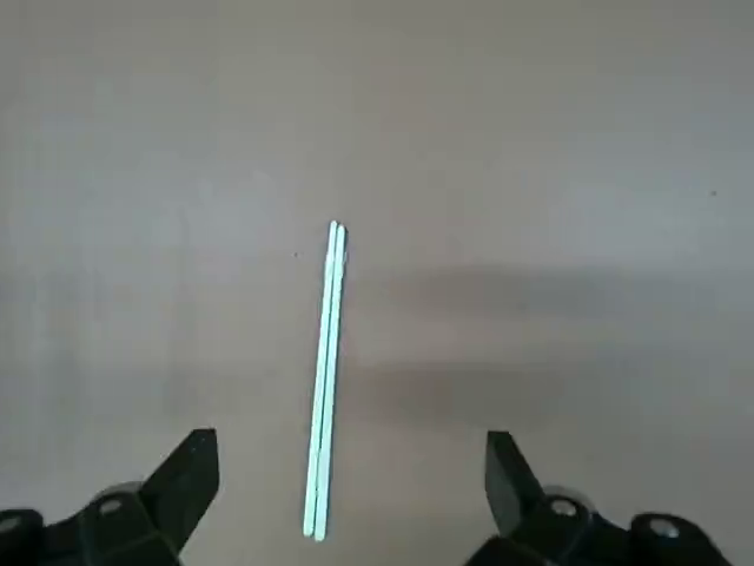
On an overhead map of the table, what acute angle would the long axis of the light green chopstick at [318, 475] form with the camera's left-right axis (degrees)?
85 deg

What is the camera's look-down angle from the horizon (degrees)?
86 deg

